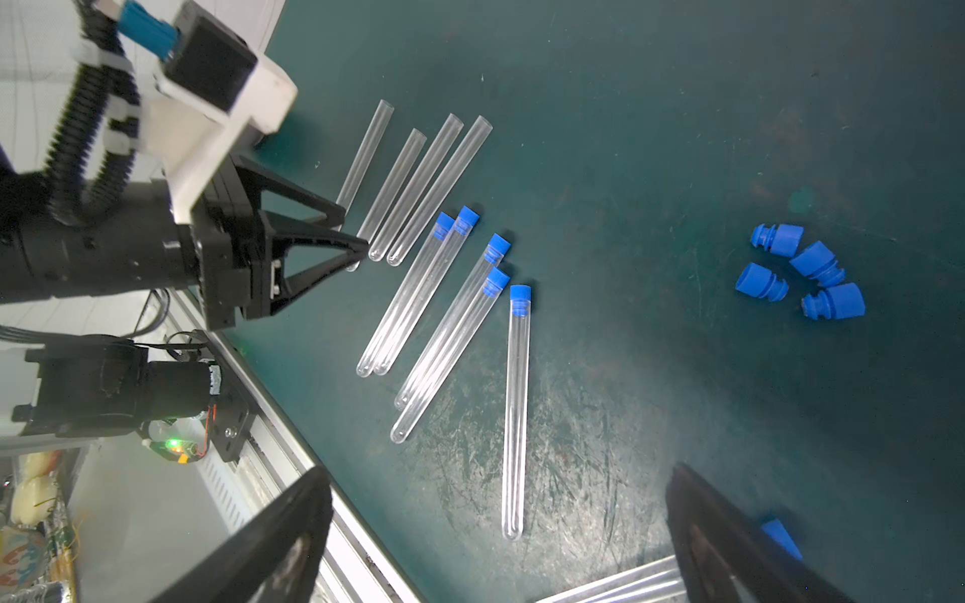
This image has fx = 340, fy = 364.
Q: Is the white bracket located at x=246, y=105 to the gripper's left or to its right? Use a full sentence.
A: From the hand's current position, the white bracket located at x=246, y=105 is to the left.
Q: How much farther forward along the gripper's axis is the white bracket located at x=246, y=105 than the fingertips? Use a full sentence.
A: The gripper's remaining advance to be level with the white bracket located at x=246, y=105 is 11.3 cm.
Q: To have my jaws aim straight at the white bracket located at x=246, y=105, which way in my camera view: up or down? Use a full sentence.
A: In the camera picture, the vertical way to aim at the white bracket located at x=246, y=105 is up.
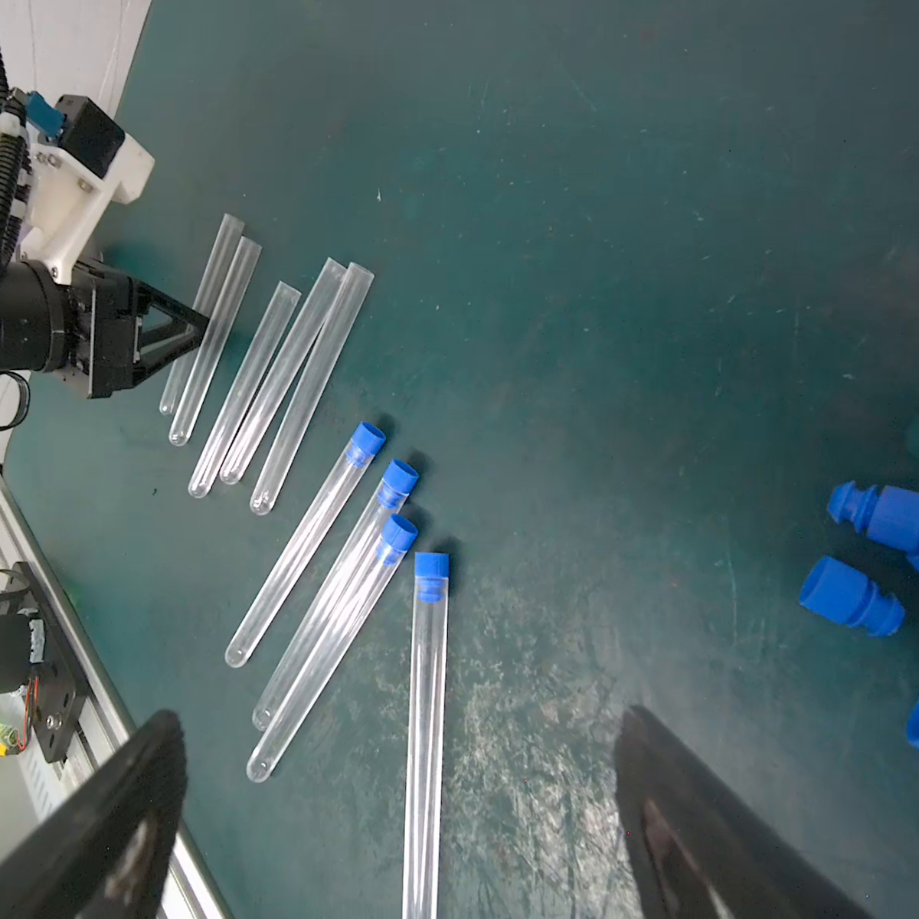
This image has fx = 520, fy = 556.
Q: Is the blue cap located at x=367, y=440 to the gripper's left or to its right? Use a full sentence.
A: From the hand's current position, the blue cap located at x=367, y=440 is to the left.
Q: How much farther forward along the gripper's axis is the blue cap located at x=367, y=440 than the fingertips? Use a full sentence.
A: The gripper's remaining advance to be level with the blue cap located at x=367, y=440 is 18.0 cm.
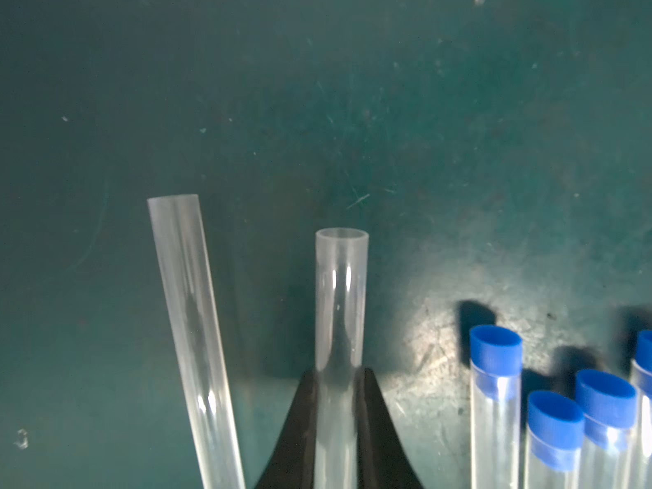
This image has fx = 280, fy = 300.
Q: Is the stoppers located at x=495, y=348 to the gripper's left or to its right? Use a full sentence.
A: From the hand's current position, the stoppers located at x=495, y=348 are to the right.
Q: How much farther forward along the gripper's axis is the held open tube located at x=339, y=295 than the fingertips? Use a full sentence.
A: The gripper's remaining advance to be level with the held open tube located at x=339, y=295 is 0.8 cm.
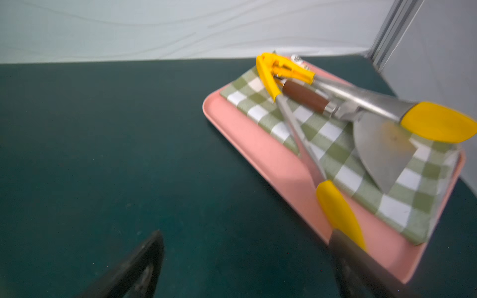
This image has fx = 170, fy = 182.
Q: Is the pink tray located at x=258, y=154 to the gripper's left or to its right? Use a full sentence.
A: From the hand's current position, the pink tray located at x=258, y=154 is to the right.
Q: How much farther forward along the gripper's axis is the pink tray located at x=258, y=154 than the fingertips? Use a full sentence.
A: The gripper's remaining advance to be level with the pink tray located at x=258, y=154 is 13.2 cm.
